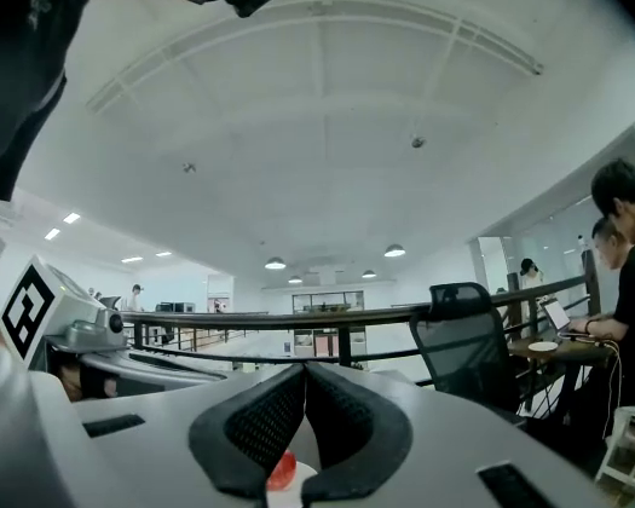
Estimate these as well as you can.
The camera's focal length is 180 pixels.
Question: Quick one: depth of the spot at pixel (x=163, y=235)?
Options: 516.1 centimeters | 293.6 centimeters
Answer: 293.6 centimeters

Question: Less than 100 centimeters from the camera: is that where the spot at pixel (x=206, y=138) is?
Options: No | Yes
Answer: No

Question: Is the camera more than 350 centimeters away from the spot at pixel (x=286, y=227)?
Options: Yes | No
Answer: Yes

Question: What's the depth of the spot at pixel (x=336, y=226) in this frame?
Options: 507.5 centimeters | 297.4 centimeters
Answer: 507.5 centimeters

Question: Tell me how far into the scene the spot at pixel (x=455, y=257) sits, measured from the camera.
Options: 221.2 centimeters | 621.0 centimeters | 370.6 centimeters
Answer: 370.6 centimeters

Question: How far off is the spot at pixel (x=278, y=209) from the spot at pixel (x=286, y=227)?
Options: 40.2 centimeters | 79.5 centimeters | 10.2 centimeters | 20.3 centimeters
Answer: 79.5 centimeters

